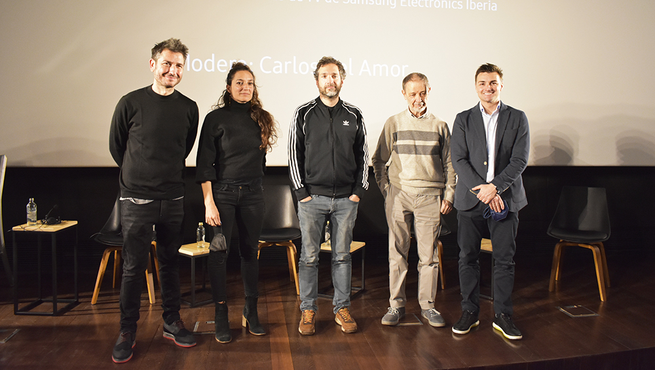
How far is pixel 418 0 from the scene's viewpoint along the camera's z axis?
13.0 feet

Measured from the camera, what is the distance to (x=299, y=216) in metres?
2.62

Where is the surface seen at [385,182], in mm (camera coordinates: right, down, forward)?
(381, -17, 2842)

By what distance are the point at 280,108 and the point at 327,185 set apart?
1.54 m

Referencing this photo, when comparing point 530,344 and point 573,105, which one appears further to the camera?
point 573,105

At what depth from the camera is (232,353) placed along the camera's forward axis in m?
2.33

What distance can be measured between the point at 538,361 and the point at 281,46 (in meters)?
3.02

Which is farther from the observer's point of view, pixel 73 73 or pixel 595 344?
pixel 73 73

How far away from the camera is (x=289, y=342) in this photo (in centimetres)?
247

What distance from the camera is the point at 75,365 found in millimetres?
2207

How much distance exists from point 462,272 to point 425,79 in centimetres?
120

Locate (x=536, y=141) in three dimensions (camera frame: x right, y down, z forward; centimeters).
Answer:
(203, -42, 419)

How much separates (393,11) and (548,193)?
8.32 ft

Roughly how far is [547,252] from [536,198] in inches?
23.7

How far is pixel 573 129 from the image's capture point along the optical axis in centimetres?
421

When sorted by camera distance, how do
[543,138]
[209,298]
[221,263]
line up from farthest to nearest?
[543,138]
[209,298]
[221,263]

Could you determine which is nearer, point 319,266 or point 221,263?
point 221,263

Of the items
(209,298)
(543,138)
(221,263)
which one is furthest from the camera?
(543,138)

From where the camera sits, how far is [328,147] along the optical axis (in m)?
2.51

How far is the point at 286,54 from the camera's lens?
12.5ft

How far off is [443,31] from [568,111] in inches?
57.7

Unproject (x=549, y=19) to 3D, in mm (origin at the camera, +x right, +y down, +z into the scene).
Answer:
(2115, -1580, 4121)

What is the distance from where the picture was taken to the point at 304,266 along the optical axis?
259cm
